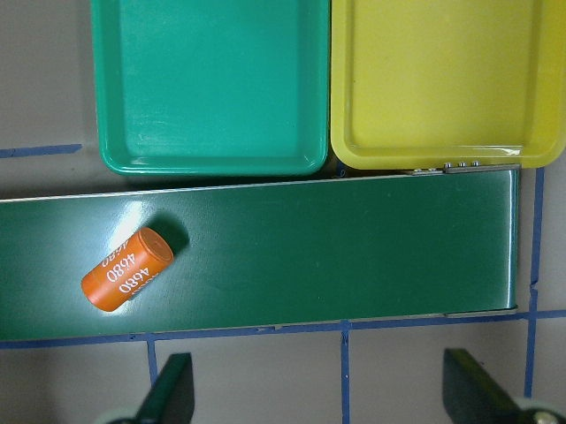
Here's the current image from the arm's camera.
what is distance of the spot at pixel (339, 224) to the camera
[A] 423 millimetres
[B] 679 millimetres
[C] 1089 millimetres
A
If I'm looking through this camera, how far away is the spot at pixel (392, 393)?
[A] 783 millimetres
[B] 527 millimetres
B
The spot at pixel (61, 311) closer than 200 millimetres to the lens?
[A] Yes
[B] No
B
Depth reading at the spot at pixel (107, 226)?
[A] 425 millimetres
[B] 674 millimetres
A
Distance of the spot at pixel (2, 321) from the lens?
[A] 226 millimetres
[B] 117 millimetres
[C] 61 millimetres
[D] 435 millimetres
D
